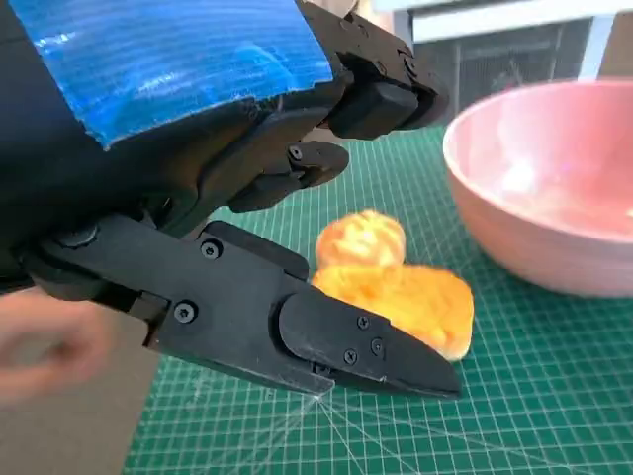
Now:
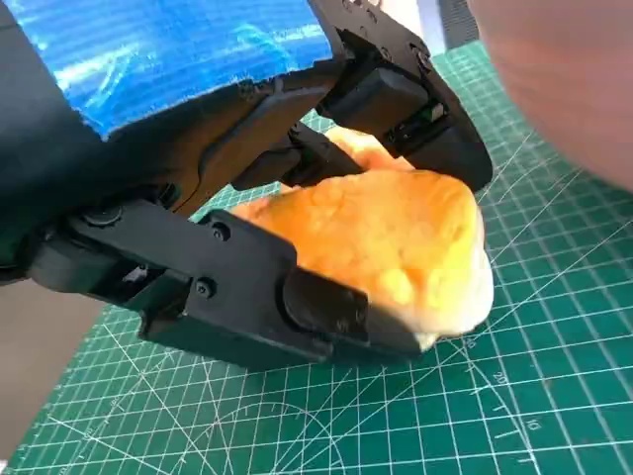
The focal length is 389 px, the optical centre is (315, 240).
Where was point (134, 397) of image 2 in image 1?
hidden
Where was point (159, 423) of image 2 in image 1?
hidden
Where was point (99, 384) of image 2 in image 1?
hidden
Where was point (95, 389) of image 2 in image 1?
hidden
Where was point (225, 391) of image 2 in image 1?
hidden
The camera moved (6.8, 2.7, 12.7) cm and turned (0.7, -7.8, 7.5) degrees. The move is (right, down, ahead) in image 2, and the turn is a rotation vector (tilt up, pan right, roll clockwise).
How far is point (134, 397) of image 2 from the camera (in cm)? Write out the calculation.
Match in image 1: hidden, so can't triangulate
Depth ≈ 16.0 cm
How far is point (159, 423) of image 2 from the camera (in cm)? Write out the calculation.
Match in image 1: hidden, so can't triangulate
Depth ≈ 14.6 cm
